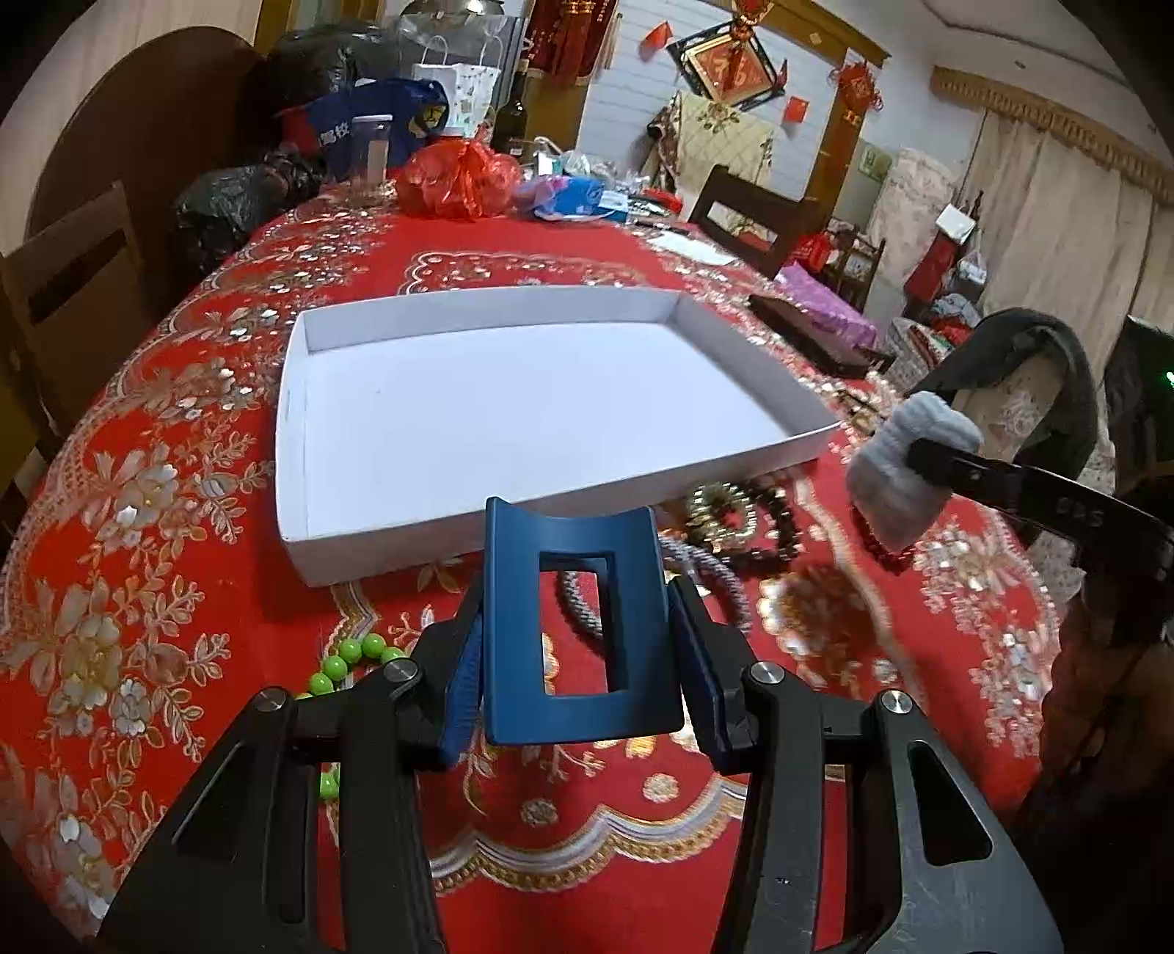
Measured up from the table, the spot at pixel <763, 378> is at 0.6 inches.
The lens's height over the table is 6.5 inches.
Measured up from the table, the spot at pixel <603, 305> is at 0.7 inches.
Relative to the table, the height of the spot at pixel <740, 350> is 0.8 inches.
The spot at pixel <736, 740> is 3.8 inches above the table.
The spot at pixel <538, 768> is 0.0 inches above the table.
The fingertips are 2.0 inches off the table.
